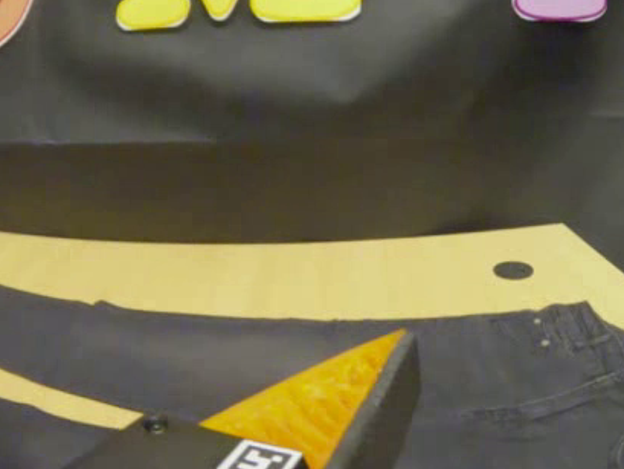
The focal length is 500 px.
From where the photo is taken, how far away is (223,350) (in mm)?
519

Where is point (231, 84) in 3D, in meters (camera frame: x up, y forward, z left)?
(0.215, 0.641, 0.121)

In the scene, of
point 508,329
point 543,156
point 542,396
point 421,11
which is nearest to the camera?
point 542,396

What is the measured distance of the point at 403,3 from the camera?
1.935ft

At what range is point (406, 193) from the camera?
743 millimetres

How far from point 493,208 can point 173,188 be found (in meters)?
0.516

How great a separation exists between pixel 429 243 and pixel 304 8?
0.431 metres

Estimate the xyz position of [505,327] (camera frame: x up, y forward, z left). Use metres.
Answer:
(-0.114, 0.472, -0.189)

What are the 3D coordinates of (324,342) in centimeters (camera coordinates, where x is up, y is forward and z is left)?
(-12.8, 51.5, -0.5)

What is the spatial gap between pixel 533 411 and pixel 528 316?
0.540ft

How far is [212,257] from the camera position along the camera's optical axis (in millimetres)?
778

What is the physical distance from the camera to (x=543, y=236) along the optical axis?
0.718 metres

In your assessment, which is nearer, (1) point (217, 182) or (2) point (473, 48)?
(2) point (473, 48)

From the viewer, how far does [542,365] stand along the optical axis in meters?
0.391

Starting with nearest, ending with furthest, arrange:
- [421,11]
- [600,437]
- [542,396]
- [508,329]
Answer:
1. [600,437]
2. [542,396]
3. [508,329]
4. [421,11]

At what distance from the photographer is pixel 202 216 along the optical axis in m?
0.775

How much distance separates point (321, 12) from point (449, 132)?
0.901ft

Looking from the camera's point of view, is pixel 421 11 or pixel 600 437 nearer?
pixel 600 437

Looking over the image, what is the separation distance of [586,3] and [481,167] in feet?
1.116

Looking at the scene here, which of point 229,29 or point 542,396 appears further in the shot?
point 229,29

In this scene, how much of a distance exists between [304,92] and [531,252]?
41.4cm

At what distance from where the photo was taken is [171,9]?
610 millimetres

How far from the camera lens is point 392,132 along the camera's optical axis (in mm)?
690
